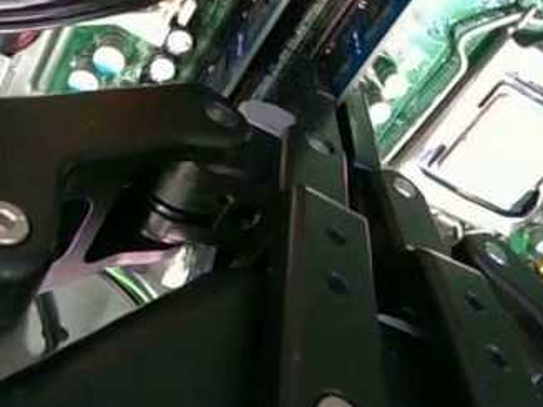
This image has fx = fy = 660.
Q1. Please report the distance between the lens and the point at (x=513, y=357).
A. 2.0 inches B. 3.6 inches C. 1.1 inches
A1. B.

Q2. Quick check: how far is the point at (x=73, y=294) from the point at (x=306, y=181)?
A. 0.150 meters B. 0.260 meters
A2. A.

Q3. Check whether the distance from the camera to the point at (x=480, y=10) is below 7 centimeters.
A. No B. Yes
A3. A.

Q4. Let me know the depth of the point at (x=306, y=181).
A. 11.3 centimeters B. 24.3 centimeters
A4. A.

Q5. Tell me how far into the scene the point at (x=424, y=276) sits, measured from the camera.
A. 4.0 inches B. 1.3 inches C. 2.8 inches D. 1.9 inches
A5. A.

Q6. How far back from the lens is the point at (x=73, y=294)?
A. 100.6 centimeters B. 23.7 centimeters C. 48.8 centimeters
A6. B.

